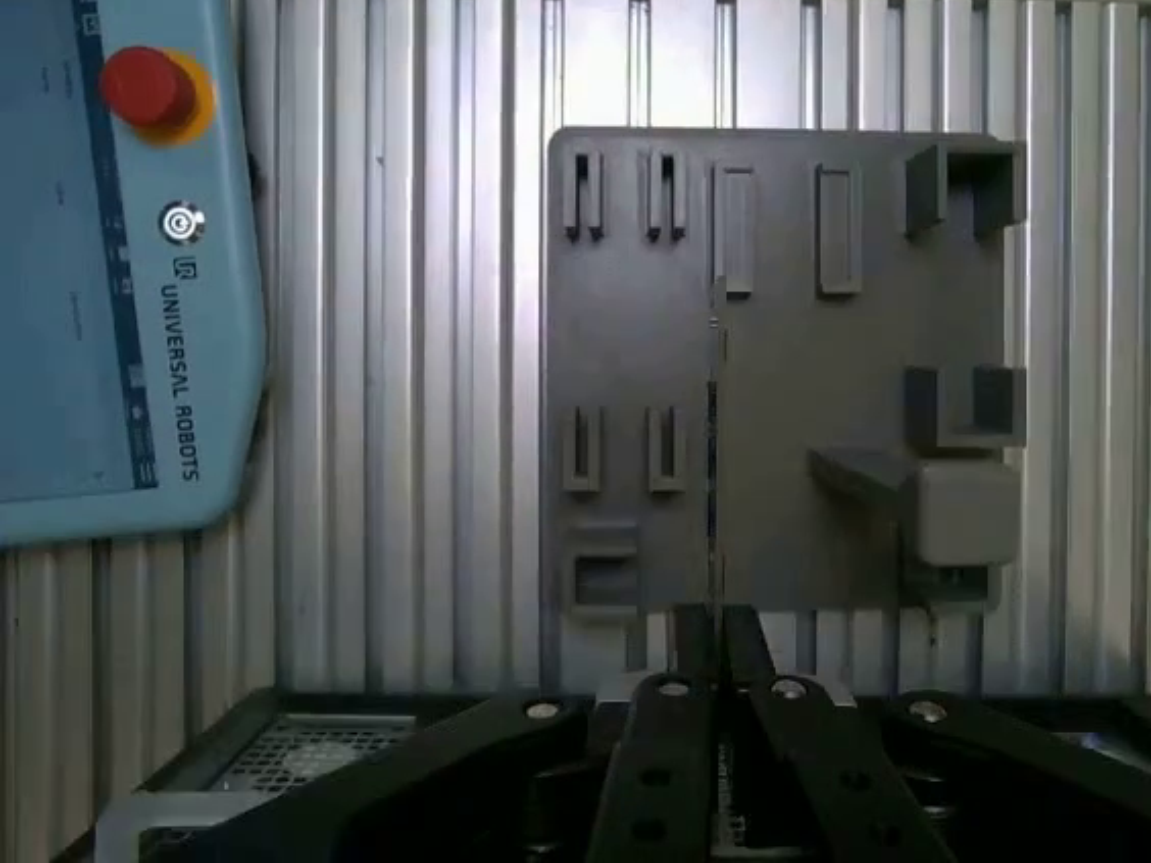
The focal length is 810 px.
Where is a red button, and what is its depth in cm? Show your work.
Pixel: (147, 88)
Edge pixels: (147, 47), (147, 127)
Apparent size = 127 - 47 = 80 px
True size ≈ 2.9 cm
Depth = focal length · true size / apparent size = 810 · 2.9 / 80 = 29.4 cm
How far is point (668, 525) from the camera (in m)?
0.36
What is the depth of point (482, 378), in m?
0.36
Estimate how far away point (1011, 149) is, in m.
0.33
